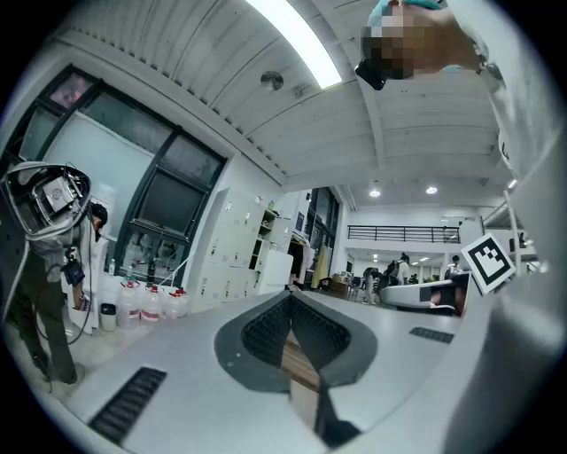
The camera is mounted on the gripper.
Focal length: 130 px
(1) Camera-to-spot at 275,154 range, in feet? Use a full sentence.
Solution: Measured from the camera, the spot at 275,154 is 7.3 ft away.
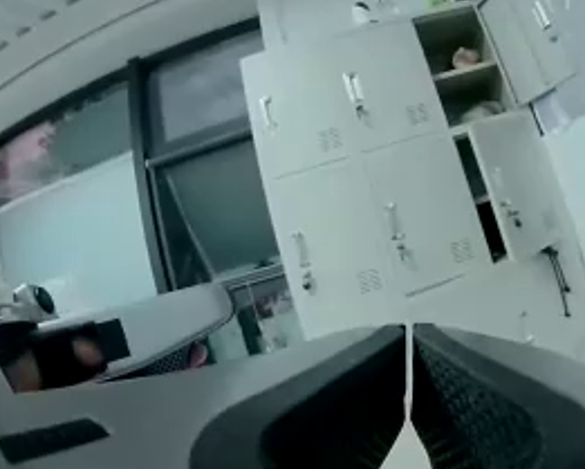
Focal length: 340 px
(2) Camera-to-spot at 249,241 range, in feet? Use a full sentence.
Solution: Measured from the camera, the spot at 249,241 is 6.6 ft away.
